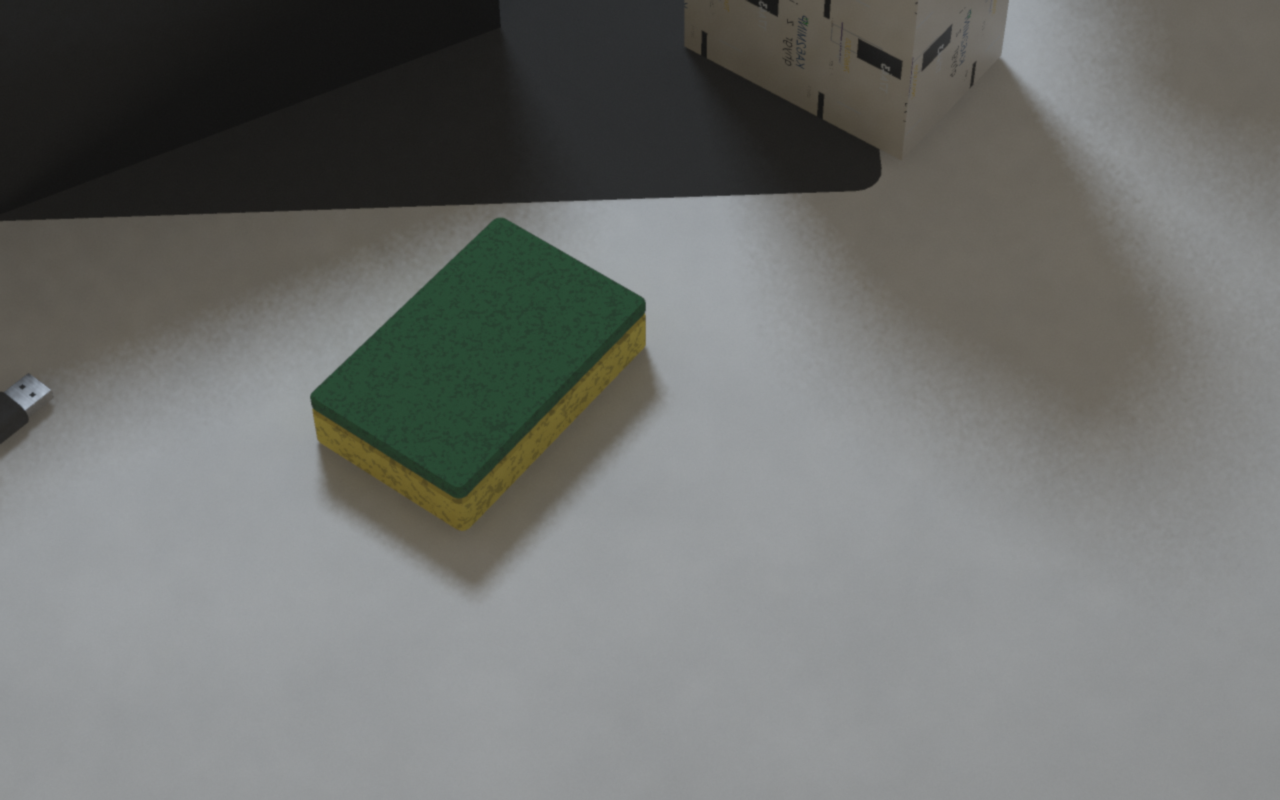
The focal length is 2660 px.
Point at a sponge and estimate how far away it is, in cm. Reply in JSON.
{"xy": [479, 372], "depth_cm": 89.0}
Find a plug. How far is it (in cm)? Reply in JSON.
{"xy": [21, 404], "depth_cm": 90.7}
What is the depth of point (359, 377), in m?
0.889
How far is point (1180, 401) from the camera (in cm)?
91.2
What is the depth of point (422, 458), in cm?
86.8
